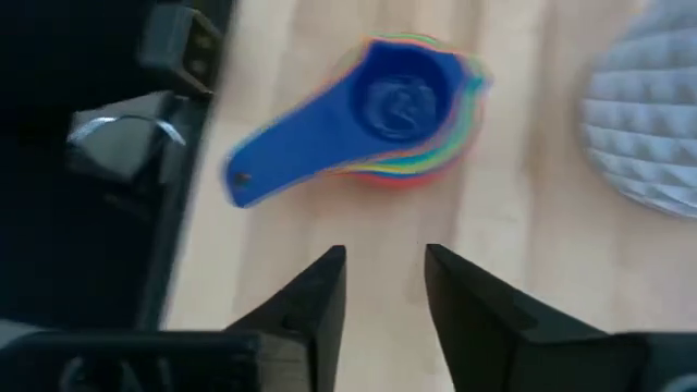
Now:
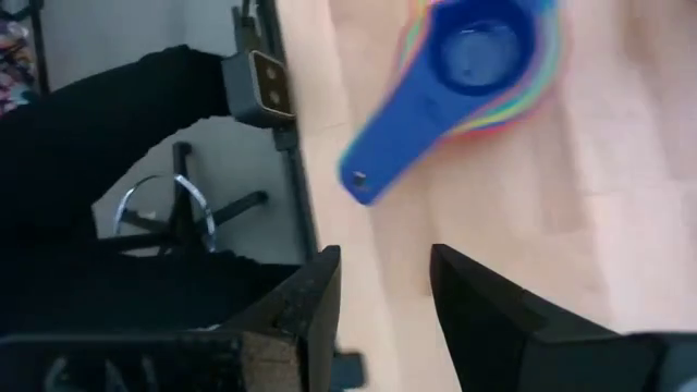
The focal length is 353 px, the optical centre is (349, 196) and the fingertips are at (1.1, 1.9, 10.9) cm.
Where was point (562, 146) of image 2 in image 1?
[449, 227]
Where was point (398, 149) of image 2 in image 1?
[291, 161]
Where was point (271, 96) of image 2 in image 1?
[195, 63]
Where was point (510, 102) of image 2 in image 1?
[410, 161]
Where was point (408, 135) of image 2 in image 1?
[306, 151]
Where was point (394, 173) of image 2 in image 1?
[281, 183]
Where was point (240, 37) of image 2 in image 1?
out of view
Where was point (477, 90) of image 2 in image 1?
[386, 137]
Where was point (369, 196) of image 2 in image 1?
[248, 198]
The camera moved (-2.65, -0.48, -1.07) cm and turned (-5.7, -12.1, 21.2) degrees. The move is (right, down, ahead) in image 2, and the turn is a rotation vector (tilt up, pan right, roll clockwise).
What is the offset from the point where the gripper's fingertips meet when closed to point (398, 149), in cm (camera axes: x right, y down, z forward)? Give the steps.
In image 1: (291, 161)
Lens distortion: small
Corrected for the turn = (291, 161) rotated by (5.7, 12.1, -21.2) degrees = (349, 136)
Disparity in x = 349 − 398 = -49 px
Pixels from centre = 349 − 349 = 0 px
Depth = (focal length × move right − pixels from centre × move ahead) ÷ disparity = (353 × (-2.65) − 0 × (-1.07)) ÷ (-49) = (-935.45 − 0) ÷ (-49) = -935.45 ÷ (-49) = 19.1 cm
Right of the camera = (x − centre x) × depth ÷ focal length = (398 − 349) × 19.1 ÷ 353 = 2.7 cm
Down from the camera = (y − centre y) × depth ÷ focal length = (149 − 196) × 19.1 ÷ 353 = -2.5 cm
Offset = (right, down, depth) − fingertips = (2.7, -2.5, 19.1) − (1.1, 1.9, 10.9) = (1.6, -4.4, 8.2) cm
If I closed now, would that point be between the fingertips? no
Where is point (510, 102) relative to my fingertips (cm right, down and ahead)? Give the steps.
In image 1: (410, 161)
Lens distortion: small
Corrected for the turn = (410, 161) rotated by (5.7, 12.1, -21.2) degrees = (466, 87)
Disparity in x = 466 − 510 = -44 px
Pixels from centre = 466 − 349 = 117 px
Depth = (focal length × move right − pixels from centre × move ahead) ÷ disparity = (353 × (-2.65) − 117 × (-1.07)) ÷ (-44) = (-935.45 − (-125.19)) ÷ (-44) = -810.26 ÷ (-44) = 18.4 cm
Right of the camera = (x − centre x) × depth ÷ focal length = (510 − 349) × 18.4 ÷ 353 = 8.4 cm
Down from the camera = (y − centre y) × depth ÷ focal length = (102 − 196) × 18.4 ÷ 353 = -4.9 cm
Offset = (right, down, depth) − fingertips = (8.4, -4.9, 18.4) − (1.1, 1.9, 10.9) = (7.3, -6.8, 7.5) cm
If I closed now, would that point be between the fingertips? no
